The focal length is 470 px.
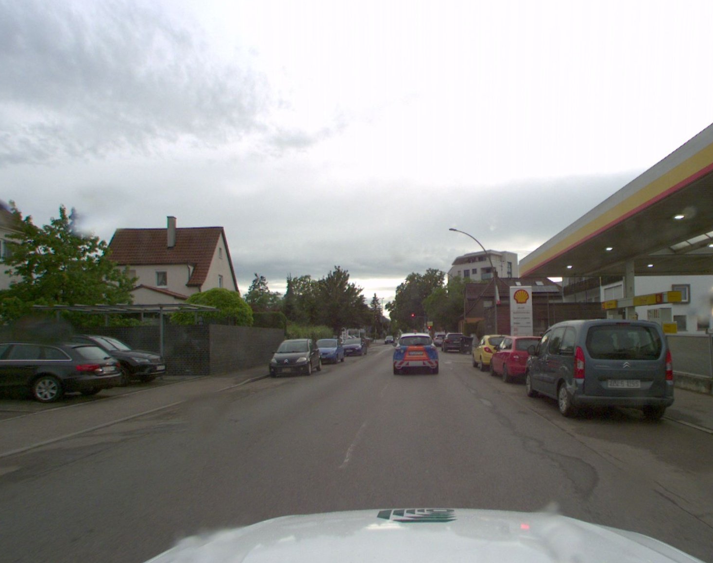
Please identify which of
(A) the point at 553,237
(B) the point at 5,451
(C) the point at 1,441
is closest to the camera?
(B) the point at 5,451

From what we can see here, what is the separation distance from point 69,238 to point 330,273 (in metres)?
30.3

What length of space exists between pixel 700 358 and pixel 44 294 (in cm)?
2538

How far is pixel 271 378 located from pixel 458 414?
454 inches

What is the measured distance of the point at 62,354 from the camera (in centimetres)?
1205

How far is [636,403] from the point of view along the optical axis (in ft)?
23.6

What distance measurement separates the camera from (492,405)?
9.42 meters

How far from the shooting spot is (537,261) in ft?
81.3

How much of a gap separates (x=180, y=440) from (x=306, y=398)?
482 centimetres

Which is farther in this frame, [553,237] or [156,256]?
[156,256]

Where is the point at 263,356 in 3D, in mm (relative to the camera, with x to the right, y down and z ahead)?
(-4687, 3961, 24962)

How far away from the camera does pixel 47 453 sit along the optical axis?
735 cm

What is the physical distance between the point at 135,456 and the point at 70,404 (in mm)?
6332

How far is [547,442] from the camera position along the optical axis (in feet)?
19.8

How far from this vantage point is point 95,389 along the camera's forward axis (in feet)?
40.2

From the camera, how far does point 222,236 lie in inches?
1658

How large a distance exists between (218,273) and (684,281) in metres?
39.2

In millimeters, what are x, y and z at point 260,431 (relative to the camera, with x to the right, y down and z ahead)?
(-1558, 2485, 7847)

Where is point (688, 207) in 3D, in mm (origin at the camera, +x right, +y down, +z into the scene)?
(10464, -2295, 13955)

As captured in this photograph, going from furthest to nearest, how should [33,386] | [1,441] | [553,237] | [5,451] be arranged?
[553,237], [33,386], [1,441], [5,451]

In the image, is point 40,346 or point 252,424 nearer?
point 252,424

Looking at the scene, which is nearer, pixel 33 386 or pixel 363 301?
pixel 33 386

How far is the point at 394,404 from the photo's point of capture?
32.8 ft
